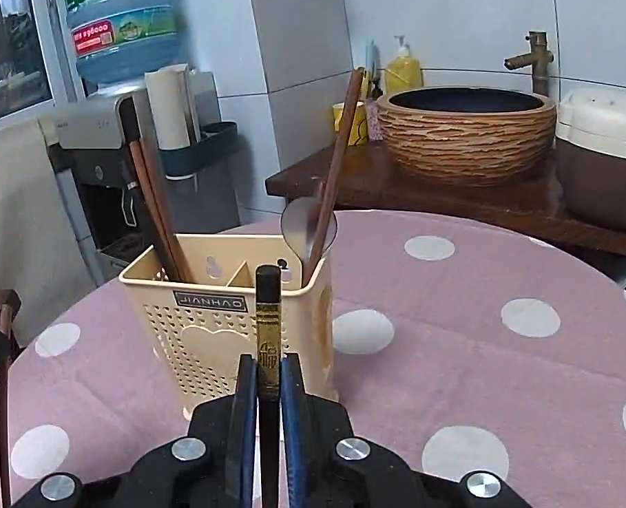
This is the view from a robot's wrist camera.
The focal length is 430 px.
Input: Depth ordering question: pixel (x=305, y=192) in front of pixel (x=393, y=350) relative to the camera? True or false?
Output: False
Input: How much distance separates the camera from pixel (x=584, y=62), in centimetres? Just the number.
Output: 80.5
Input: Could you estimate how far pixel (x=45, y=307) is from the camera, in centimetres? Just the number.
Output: 99.4
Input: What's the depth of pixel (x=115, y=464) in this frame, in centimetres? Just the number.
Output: 30.5
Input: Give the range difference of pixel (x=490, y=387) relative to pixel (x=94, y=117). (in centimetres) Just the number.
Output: -44.4
